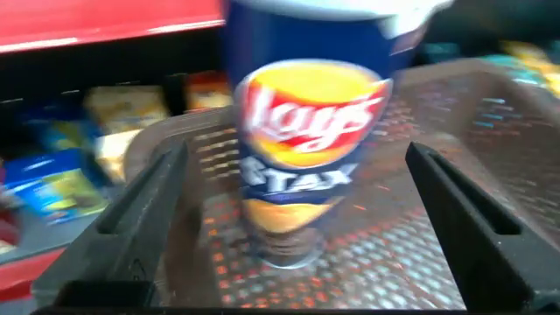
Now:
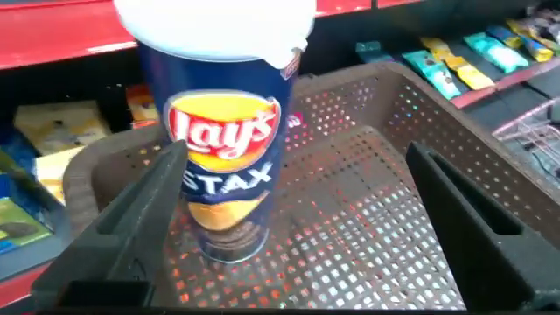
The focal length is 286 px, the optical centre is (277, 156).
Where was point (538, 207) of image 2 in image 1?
out of view
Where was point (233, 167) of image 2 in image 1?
[311, 162]
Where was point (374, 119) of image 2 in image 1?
[456, 126]
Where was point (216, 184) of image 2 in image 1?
[287, 180]
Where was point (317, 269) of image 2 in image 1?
[377, 290]
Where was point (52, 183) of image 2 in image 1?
[116, 161]
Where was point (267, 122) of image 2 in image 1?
[369, 107]
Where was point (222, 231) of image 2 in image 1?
[281, 234]
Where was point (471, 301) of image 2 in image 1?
on the gripper
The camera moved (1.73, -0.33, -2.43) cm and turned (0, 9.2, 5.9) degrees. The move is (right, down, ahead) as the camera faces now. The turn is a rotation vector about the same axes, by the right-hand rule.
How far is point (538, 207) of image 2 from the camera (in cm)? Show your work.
Same point in image 1: out of view, so can't triangulate
Depth ≈ 24.9 cm
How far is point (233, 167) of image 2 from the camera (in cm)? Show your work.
Same point in image 1: (311, 162)
Lens distortion: small
Corrected for the turn = (311, 162) rotated by (0, -9.2, -5.9) degrees = (265, 161)
Shift in x = 265 - 233 = 32 px
Pixels from centre = 265 - 277 = -12 px
Depth = (focal length · move right - pixels from centre · move ahead) / shift = (286 · 1.73 - (-12) · (-2.43)) / 32 = (494.78 - 29.16) / 32 = 465.62 / 32 = 14.6 cm
